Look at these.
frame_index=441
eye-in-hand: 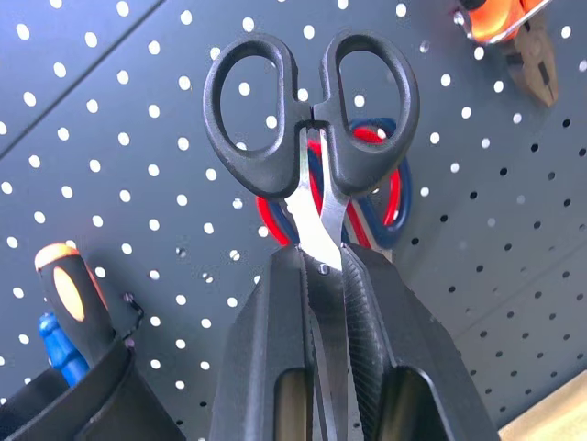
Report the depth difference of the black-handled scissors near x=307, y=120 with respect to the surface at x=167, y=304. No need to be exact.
-0.14 meters
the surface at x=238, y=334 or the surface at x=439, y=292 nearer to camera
the surface at x=238, y=334
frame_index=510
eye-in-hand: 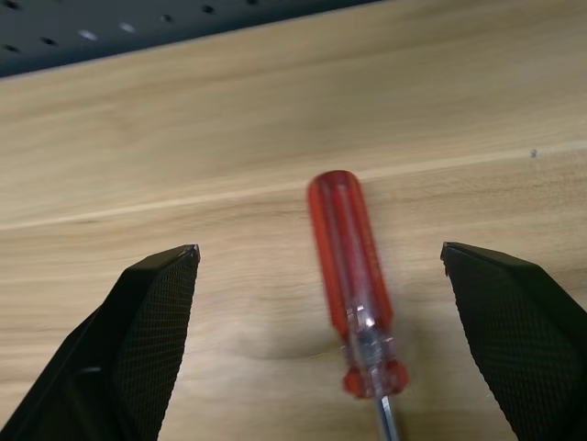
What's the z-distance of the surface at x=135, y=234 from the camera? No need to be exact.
0.18 meters
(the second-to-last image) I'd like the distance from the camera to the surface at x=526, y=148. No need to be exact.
0.23 meters
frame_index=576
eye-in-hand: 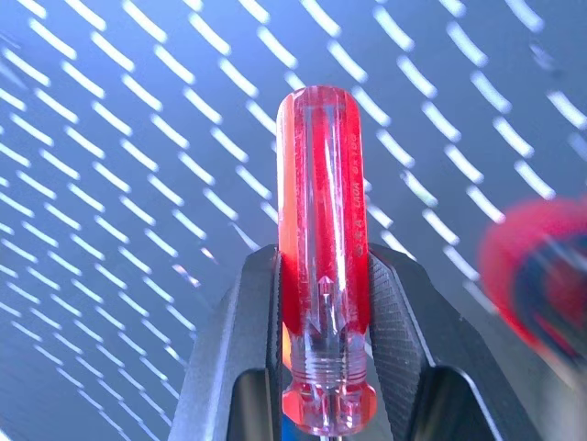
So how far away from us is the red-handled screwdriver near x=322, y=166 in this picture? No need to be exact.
0.09 meters
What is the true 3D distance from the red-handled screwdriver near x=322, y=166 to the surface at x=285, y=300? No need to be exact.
0.03 meters
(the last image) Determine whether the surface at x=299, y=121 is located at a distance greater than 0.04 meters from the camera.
yep
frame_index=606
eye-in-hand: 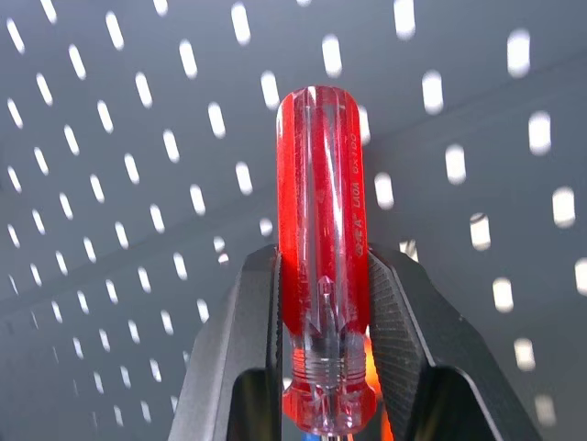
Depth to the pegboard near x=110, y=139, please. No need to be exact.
0.16 meters
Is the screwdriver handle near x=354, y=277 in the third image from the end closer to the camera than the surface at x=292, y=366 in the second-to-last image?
nope
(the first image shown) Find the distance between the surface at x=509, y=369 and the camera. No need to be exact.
0.28 meters
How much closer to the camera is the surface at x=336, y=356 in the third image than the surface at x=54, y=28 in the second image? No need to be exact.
0.12 meters
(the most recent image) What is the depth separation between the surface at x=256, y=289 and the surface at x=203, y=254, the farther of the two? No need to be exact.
0.08 meters
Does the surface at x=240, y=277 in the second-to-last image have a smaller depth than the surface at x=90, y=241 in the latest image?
yep
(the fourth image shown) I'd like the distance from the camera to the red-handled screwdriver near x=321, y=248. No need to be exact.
0.09 meters
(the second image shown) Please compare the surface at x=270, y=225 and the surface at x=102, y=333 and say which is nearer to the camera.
the surface at x=102, y=333
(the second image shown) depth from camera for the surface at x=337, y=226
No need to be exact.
0.15 meters
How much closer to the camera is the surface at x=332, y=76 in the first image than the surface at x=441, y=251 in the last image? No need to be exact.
0.03 meters
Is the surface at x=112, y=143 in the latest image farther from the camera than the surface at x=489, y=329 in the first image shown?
nope
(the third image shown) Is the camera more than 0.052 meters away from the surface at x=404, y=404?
yep
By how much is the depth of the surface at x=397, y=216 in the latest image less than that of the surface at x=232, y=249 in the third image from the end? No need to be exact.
0.03 meters
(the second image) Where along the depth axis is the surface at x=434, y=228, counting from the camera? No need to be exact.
0.15 meters
